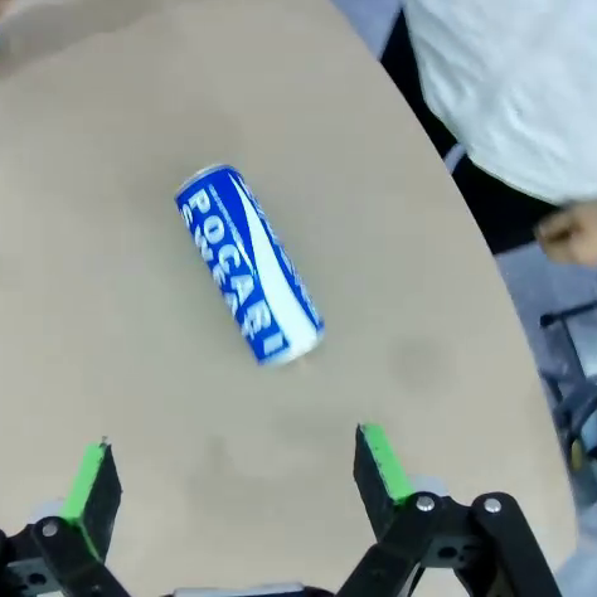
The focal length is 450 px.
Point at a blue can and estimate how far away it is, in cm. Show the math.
Location: (267, 300)
Endpoints: (201, 171), (297, 357)
Apparent size = sqrt((297 - 201)^2 + (357 - 171)^2) = 209 px
Actual size: about 13.5 cm
Distance = focal length * actual size / apparent size = 450 * 13.5 / 209 = 29.1 cm
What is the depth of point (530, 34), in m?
0.253
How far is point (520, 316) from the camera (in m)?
1.241
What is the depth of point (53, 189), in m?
0.340
